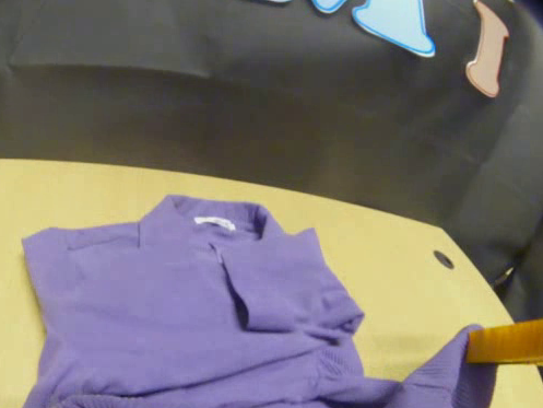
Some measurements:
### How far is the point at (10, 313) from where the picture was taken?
22.1 centimetres

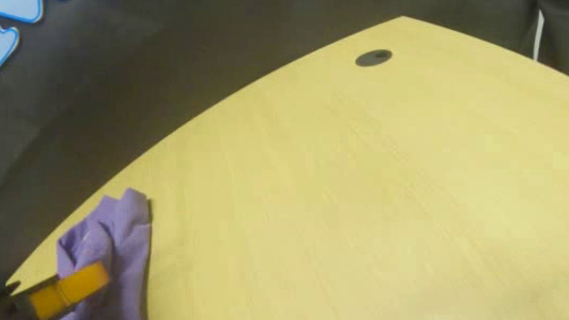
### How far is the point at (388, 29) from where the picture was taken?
55.7 centimetres

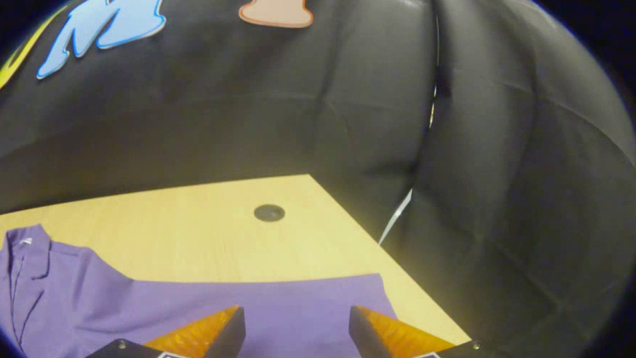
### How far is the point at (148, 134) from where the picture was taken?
35.8 centimetres

